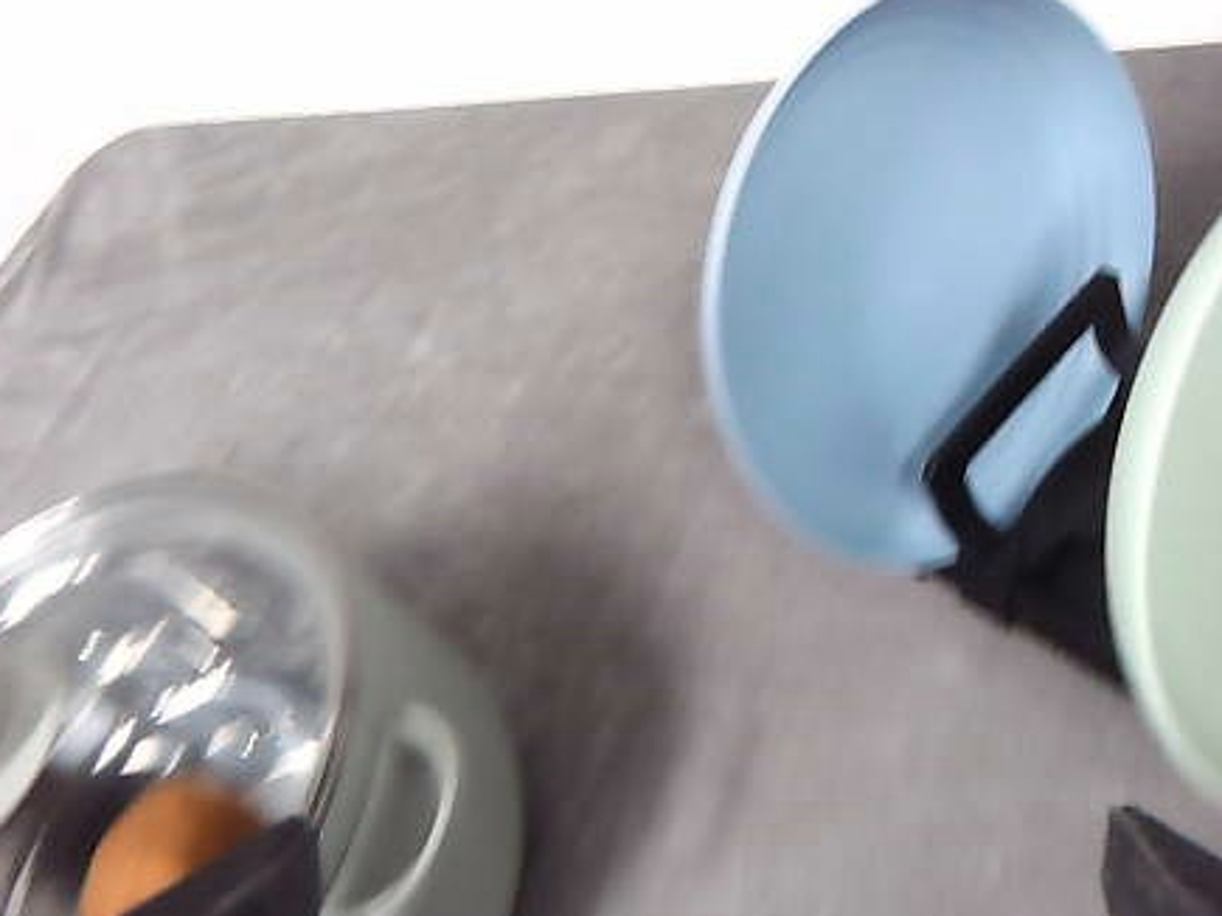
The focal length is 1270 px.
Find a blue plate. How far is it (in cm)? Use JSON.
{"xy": [950, 167], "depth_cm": 45.5}
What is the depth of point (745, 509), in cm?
56.5
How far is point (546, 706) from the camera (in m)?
0.54
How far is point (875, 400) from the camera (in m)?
0.47
